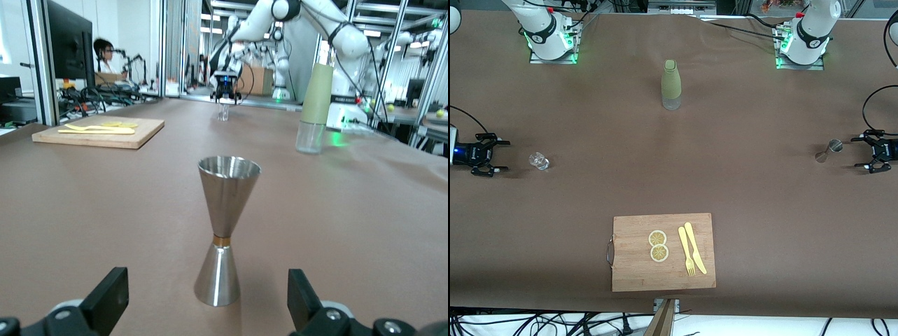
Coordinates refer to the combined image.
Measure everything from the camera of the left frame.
What's the remaining forward stroke to the steel double-cone jigger at 224,227? [centimetres] Roughly is fine. Reply in plain English.
Answer:
The gripper's remaining advance to be level with the steel double-cone jigger at 224,227 is 4 centimeters.
